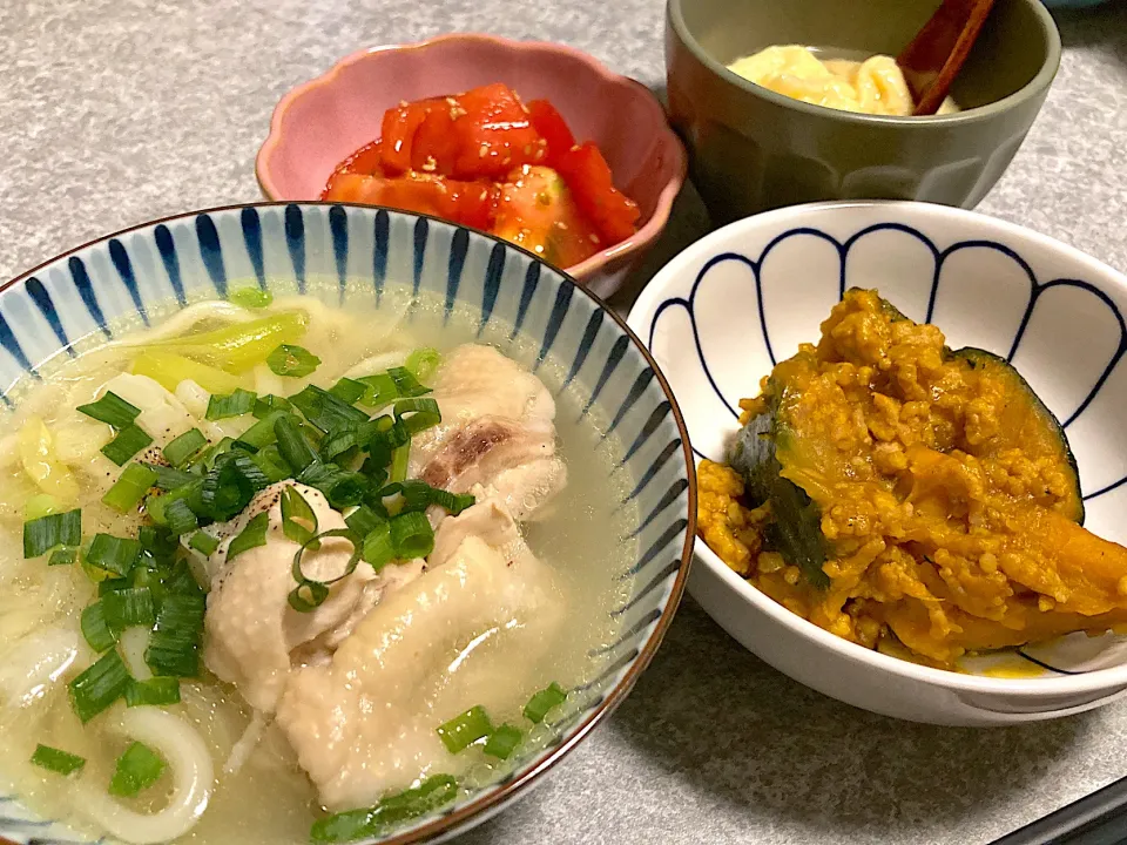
Question: What is the length of the pink flower-shaped bowl @ (460, 69) at its widest or tallest, whichever is longer? In cm, please. A rough figure will do. Use a full sentence.
Answer: End to end, the pink flower-shaped bowl @ (460, 69) spans about 12 cm.

Question: Is the chicken piece @ (425, 663) or is the pink flower-shaped bowl @ (460, 69) the farther one from the camera? Use a full sentence.
Answer: In this photo, of the chicken piece @ (425, 663) and the pink flower-shaped bowl @ (460, 69), the more distant one is the pink flower-shaped bowl.

